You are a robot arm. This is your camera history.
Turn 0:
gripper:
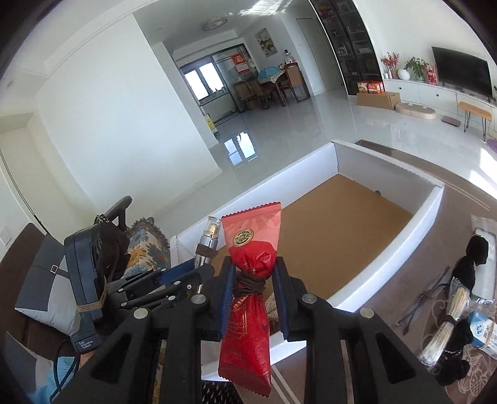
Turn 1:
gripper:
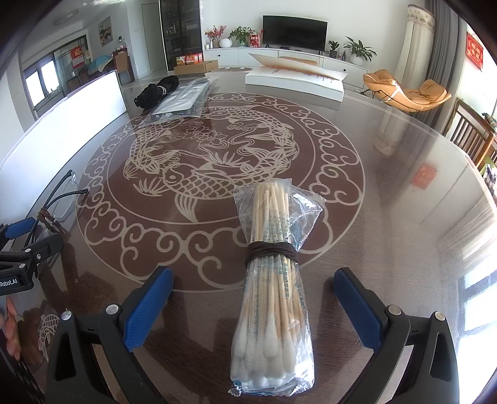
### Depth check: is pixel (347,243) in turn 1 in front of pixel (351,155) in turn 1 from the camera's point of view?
Yes.

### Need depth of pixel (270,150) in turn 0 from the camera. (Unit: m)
The distance from the camera to pixel (270,150) in turn 0 is 2.27 meters.

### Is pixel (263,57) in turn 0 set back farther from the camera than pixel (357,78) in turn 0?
Yes.

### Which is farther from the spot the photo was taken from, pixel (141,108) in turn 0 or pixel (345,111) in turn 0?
Of pixel (141,108) in turn 0 and pixel (345,111) in turn 0, the more distant from the viewpoint is pixel (345,111) in turn 0.

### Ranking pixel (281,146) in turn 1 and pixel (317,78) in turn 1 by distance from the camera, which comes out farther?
Looking at pixel (281,146) in turn 1 and pixel (317,78) in turn 1, the one further back is pixel (317,78) in turn 1.

